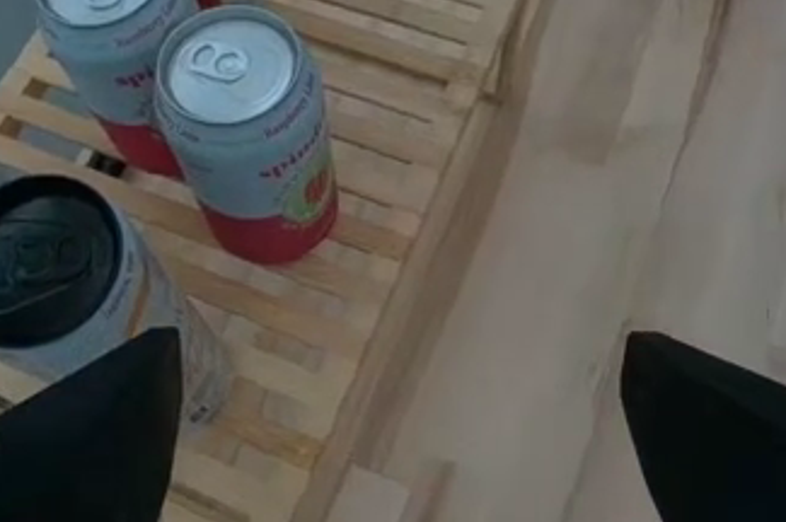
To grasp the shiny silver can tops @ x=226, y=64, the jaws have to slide left.
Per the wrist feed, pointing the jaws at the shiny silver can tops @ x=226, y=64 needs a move up.
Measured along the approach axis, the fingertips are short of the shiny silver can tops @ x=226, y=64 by 8 inches.
